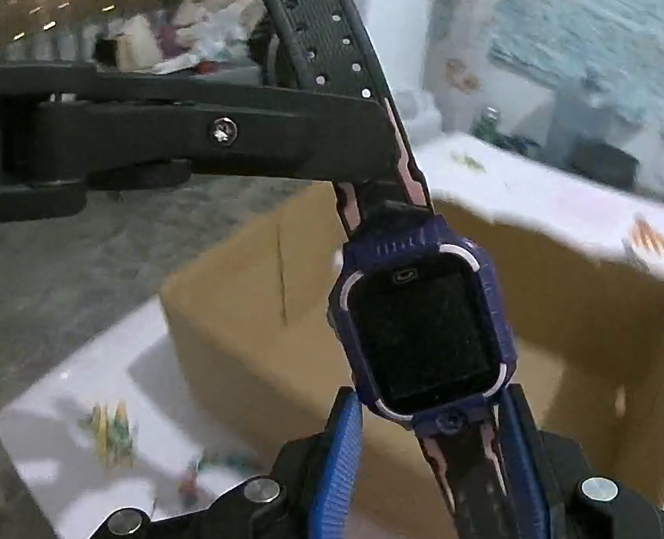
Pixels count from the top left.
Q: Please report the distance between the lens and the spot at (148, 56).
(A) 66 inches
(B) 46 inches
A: A
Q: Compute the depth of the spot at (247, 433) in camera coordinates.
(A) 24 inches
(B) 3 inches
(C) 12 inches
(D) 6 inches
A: C
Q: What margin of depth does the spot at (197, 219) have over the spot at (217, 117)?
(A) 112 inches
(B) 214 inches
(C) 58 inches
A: C
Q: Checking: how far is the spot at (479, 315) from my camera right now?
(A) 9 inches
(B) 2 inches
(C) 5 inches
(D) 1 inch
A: C
